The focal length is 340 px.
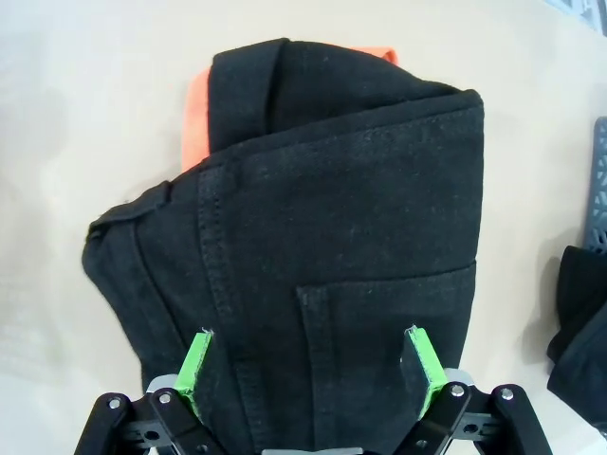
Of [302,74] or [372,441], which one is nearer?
[302,74]

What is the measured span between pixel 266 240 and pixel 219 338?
1.99 inches

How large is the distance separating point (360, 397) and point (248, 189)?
11.1cm

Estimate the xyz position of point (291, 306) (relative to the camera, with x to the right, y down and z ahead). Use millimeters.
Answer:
(-4, 32, 139)

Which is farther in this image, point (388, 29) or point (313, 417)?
point (388, 29)

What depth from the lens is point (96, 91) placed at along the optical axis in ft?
0.638

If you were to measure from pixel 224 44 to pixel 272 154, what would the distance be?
0.401 feet

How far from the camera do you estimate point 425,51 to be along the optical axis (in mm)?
207

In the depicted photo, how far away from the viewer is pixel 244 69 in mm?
127

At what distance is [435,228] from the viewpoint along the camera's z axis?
0.423 ft

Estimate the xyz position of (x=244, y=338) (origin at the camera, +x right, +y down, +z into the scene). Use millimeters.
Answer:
(-25, 48, 143)

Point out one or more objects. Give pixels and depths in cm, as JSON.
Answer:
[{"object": "black garment", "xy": [341, 218], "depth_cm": 12.8}]

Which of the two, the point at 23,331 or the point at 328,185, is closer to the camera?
the point at 328,185

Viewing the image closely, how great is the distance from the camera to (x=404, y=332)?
141mm

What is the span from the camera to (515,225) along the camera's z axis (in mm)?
239

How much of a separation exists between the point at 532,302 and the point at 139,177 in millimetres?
336

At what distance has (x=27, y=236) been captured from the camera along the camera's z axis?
0.686 ft

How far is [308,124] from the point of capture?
125 mm
